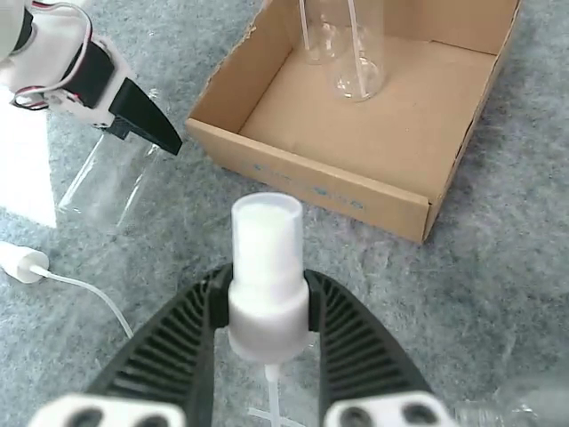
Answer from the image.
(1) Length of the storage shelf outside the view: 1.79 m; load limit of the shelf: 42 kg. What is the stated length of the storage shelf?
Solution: 1.79 m
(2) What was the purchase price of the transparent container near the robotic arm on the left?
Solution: The price of the transparent container cannot be determined from the photo.
(3) What's the z-distance of the spot at pixel x=388, y=206 from the camera, in inches? Roughly is fine.
Solution: 8 inches from the camera.
(4) How much more depth does the spot at pixel x=427, y=130 have than the spot at pixel x=505, y=287, in inches? Roughly is fine.
Solution: Roughly 2 inches farther from the camera.
(5) Depth estimate for the spot at pixel x=79, y=201, please. [inches] Roughly is fine.
Solution: Estimated at 12 inches.
(6) Need depth of the box at x=302, y=169 from the camera. [inches] Roughly is fine.
Solution: About 9 inches.
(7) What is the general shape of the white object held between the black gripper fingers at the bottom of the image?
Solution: Roughly cylindrical
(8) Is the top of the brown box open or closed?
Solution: Open
